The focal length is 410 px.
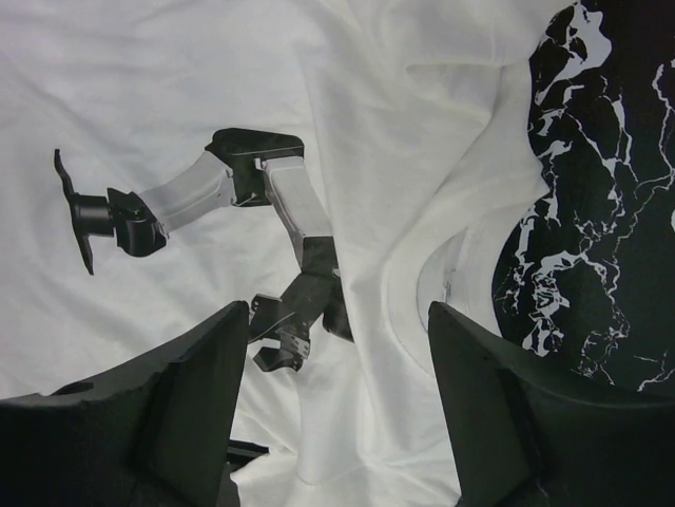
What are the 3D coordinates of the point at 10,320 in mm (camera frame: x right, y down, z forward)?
(-367, 69, 451)

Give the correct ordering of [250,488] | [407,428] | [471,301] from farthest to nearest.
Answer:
[250,488], [407,428], [471,301]

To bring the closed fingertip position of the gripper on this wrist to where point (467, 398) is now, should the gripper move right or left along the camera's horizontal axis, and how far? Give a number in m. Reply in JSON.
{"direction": "right", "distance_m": 0.034}

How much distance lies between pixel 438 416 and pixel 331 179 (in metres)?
0.221

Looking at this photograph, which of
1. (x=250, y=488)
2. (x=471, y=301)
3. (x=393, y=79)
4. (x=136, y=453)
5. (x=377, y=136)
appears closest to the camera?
(x=136, y=453)

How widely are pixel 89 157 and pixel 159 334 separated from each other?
0.570 ft

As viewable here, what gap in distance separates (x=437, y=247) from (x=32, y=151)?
365mm

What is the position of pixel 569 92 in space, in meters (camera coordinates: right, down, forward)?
(0.142, -0.103, 0.255)

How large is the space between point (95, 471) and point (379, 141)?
0.256 meters

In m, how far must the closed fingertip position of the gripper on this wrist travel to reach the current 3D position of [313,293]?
0.197

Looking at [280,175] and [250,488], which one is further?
[250,488]

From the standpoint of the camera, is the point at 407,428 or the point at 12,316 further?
the point at 12,316

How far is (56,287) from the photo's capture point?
1.364 ft

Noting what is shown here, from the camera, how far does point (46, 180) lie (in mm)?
374

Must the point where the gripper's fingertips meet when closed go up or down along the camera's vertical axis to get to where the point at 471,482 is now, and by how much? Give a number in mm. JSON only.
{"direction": "down", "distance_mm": 37}

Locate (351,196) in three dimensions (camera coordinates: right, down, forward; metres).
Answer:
(0.007, -0.043, 0.291)

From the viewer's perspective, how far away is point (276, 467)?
1.376 ft

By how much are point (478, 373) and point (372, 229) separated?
0.200m

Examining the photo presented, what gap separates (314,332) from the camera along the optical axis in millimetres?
357

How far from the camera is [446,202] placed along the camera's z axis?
28.1cm

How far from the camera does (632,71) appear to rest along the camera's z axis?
0.243 metres

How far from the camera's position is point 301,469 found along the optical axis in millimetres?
376

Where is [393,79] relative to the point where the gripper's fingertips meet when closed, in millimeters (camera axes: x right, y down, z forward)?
(34, -130, 107)

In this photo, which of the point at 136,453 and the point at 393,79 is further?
the point at 393,79

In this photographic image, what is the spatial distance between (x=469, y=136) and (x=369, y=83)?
0.077 m

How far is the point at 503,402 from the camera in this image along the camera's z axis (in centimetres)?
8.2

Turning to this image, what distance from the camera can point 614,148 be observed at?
0.259 m
